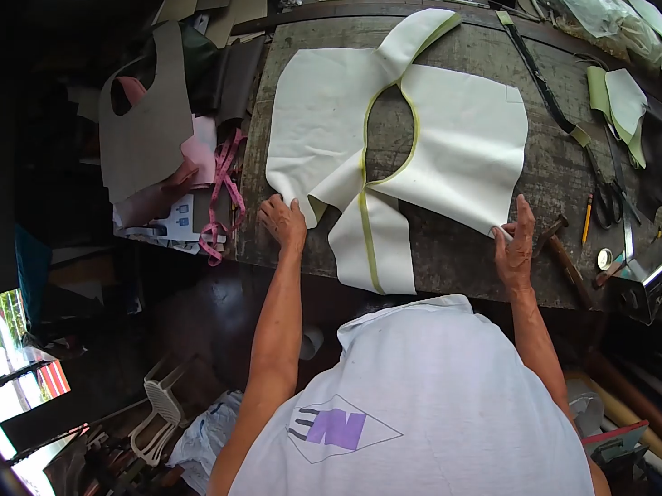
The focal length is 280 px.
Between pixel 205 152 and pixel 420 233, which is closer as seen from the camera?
pixel 420 233

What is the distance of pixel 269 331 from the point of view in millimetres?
408

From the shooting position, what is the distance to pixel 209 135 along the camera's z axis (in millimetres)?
654

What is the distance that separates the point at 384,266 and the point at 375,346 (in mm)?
250

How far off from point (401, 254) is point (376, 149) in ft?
0.743

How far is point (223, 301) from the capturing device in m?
1.705

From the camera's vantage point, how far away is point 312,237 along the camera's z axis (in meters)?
0.616

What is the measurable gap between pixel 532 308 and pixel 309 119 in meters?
0.591

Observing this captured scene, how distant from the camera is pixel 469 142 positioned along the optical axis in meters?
0.485

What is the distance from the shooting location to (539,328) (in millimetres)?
349

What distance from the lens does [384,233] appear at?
0.543m

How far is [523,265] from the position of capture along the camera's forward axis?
38.1cm

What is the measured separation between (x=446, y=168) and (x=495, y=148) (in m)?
0.119

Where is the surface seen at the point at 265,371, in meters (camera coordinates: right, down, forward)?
(-0.092, 0.163, 0.340)

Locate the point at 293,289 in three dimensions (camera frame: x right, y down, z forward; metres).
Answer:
(-0.066, 0.072, 0.483)

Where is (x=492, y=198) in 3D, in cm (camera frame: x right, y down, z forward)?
(32.2, -10.3, 48.7)

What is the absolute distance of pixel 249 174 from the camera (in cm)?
64.0

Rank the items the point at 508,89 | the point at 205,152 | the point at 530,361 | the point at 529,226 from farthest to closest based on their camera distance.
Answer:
the point at 205,152
the point at 508,89
the point at 529,226
the point at 530,361

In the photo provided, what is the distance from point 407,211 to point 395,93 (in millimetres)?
262

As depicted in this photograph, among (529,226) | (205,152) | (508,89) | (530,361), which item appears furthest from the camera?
(205,152)

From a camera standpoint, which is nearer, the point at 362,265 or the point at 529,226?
the point at 529,226

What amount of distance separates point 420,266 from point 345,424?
1.326 ft
